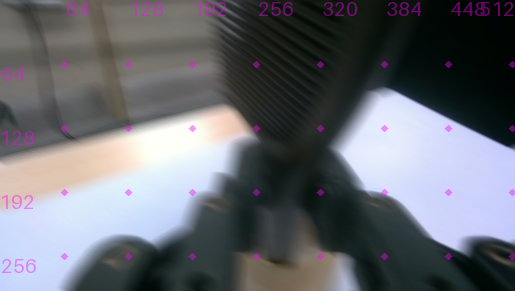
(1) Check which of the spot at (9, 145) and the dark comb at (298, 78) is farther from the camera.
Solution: the spot at (9, 145)
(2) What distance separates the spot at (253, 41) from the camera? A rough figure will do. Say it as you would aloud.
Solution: seven centimetres
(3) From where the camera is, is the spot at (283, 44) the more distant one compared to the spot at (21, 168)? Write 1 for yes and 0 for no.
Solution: 0
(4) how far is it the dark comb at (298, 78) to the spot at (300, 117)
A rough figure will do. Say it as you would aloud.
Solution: one centimetre
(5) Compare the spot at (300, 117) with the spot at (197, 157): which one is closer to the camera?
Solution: the spot at (300, 117)
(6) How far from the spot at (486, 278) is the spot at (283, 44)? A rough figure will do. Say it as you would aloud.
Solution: seven centimetres
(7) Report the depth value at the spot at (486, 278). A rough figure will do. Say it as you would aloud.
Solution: five centimetres
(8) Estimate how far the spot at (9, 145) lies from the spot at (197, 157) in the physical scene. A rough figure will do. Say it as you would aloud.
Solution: one hundred forty centimetres
